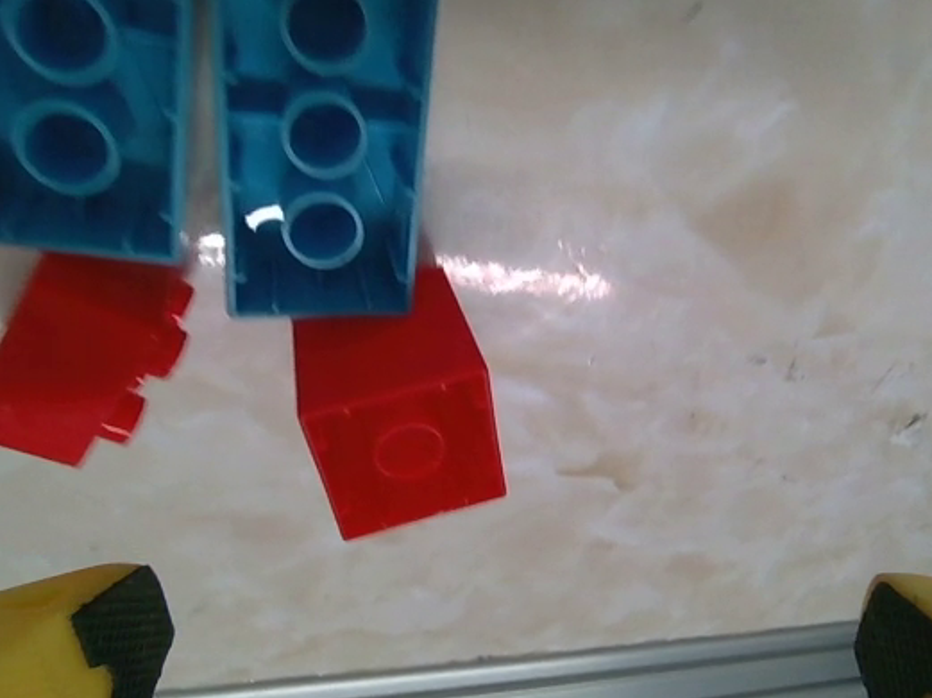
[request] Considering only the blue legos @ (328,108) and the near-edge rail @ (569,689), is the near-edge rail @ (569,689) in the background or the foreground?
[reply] the background
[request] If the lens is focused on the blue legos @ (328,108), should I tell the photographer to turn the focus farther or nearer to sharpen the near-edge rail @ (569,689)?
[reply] farther
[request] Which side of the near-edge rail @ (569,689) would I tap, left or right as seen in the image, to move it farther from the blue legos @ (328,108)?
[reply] left
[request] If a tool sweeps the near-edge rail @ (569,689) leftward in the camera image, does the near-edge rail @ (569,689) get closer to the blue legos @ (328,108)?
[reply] yes
